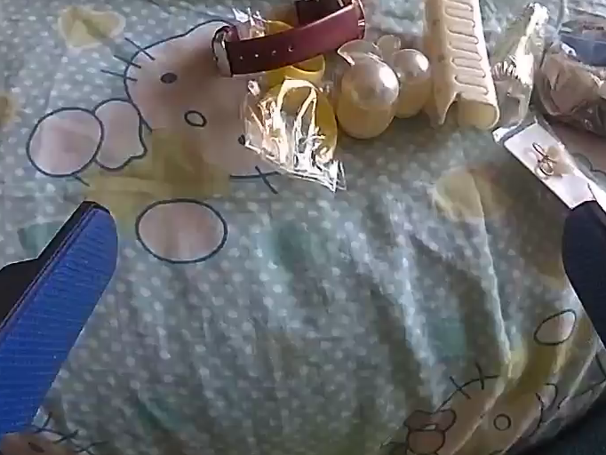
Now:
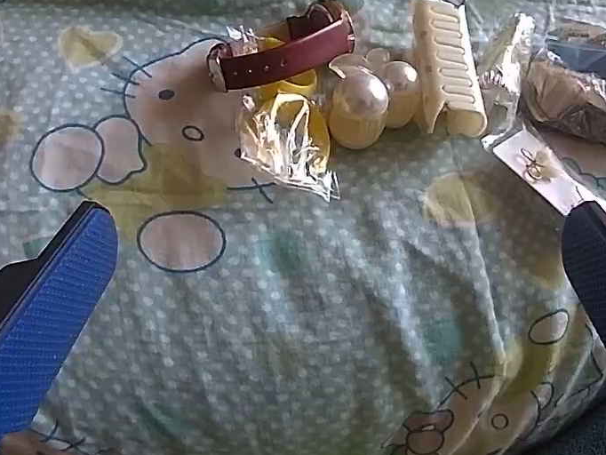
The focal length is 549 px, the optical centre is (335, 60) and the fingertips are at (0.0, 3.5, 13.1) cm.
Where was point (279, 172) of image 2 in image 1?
[284, 162]
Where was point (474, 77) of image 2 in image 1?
[487, 68]
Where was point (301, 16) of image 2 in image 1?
[310, 0]
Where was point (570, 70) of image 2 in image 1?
[583, 64]
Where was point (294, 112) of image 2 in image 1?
[301, 99]
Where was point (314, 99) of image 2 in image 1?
[321, 86]
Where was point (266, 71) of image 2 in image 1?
[273, 56]
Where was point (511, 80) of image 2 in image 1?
[524, 72]
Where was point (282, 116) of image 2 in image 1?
[288, 103]
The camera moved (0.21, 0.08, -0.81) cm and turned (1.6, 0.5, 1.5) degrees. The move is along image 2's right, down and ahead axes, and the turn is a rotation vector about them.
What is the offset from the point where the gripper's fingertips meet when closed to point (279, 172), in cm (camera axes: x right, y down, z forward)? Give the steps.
In image 1: (284, 162)
Lens distortion: small
Corrected for the turn = (284, 162) rotated by (-1.6, -0.5, -1.5) degrees = (282, 179)
Disparity in y = 179 - 172 = 7 px, too small to triangulate
Estimated depth ~ 20.7 cm
Right of the camera = (x - centre x) * depth / focal length = (279 - 335) * 20.7 / 549 = -2.1 cm
Down from the camera = (y - centre y) * depth / focal length = (172 - 60) * 20.7 / 549 = 4.2 cm
Offset = (right, down, depth) - fingertips = (-2.1, 4.2, 20.7) - (0.0, 3.5, 13.1) = (-2.1, 0.7, 7.6) cm
Between the fingers? no
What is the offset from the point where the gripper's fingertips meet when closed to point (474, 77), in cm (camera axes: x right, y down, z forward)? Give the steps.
In image 1: (487, 68)
Lens distortion: small
Corrected for the turn = (487, 68) rotated by (-1.6, -0.5, -1.5) degrees = (482, 79)
Disparity in x = 482 - 474 = 8 px, too small to triangulate
Estimated depth ~ 24.8 cm
Right of the camera ~ 6.5 cm
Down from the camera ~ 0.8 cm
Offset = (right, down, depth) - fingertips = (6.5, 0.8, 24.8) - (0.0, 3.5, 13.1) = (6.5, -2.7, 11.7) cm
Between the fingers? no
